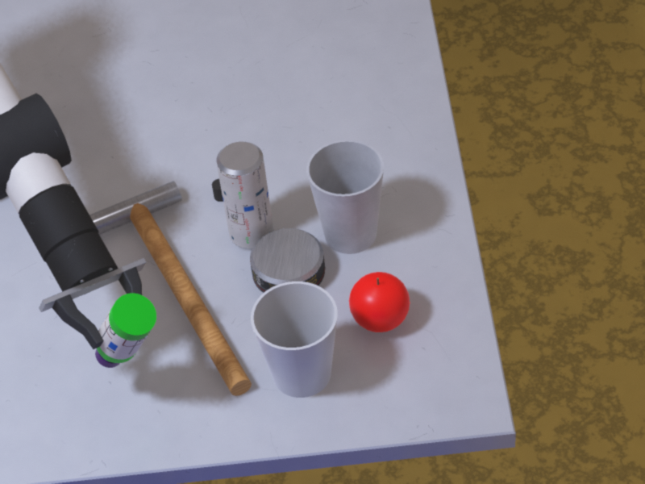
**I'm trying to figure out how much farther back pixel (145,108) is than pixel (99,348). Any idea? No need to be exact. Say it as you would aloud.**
Thirty-nine centimetres.

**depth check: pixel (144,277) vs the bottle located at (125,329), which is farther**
Pixel (144,277).

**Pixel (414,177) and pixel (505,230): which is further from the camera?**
Pixel (505,230).

